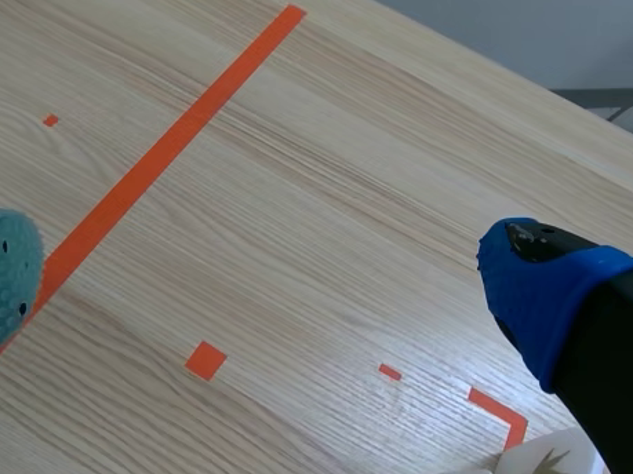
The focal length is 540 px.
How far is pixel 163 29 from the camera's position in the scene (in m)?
0.461

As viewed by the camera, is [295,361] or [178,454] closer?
[178,454]

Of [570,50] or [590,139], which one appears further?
[570,50]

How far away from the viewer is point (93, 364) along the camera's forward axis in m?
0.324

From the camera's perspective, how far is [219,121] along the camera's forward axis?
426 mm

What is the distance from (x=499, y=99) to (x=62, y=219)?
388 mm

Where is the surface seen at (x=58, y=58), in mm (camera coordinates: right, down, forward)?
(-208, -144, 425)

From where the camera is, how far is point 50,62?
421 mm

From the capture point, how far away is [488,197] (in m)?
0.443

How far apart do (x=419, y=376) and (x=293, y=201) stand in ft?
0.503

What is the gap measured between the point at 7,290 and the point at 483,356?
33.7cm

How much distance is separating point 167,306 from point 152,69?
0.679 feet

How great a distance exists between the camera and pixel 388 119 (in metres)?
0.461

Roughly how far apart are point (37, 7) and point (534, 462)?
1.650 feet

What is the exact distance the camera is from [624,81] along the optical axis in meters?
1.464

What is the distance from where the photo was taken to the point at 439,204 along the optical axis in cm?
43.0

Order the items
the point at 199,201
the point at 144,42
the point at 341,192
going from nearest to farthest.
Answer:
1. the point at 199,201
2. the point at 341,192
3. the point at 144,42

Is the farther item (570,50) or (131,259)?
(570,50)

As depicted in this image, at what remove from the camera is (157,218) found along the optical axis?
377mm

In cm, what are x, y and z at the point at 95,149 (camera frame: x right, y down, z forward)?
(-16.3, -6.5, 39.3)

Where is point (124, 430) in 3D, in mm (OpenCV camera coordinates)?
(-111, 112, 311)

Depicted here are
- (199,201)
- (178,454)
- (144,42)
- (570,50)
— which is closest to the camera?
(178,454)

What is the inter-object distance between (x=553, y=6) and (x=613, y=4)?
139 millimetres
